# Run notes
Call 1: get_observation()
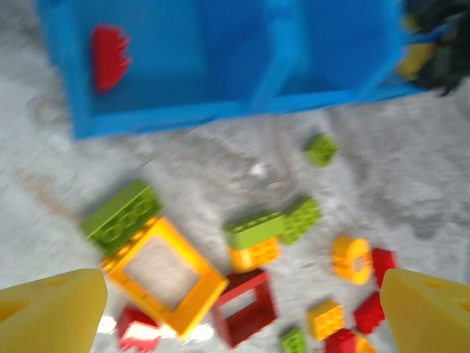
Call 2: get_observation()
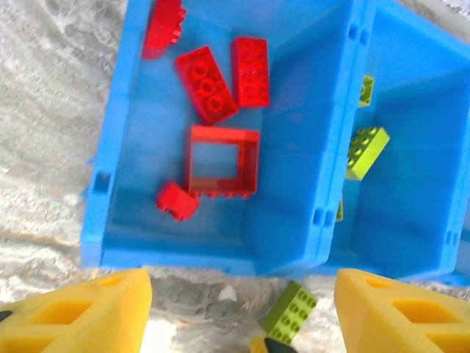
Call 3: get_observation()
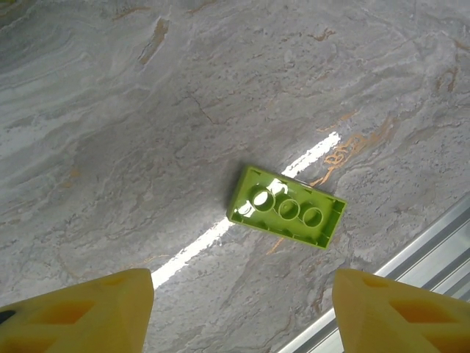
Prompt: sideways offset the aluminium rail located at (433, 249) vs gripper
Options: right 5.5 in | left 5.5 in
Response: right 5.5 in

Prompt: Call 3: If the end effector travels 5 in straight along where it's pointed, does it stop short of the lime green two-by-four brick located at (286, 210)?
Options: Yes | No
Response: No

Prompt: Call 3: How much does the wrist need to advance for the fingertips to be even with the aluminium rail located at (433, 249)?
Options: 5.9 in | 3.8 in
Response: 3.8 in

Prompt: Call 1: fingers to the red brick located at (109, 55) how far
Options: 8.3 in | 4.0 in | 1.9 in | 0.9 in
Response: 8.3 in

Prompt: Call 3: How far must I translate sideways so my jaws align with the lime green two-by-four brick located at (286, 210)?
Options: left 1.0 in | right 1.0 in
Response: right 1.0 in

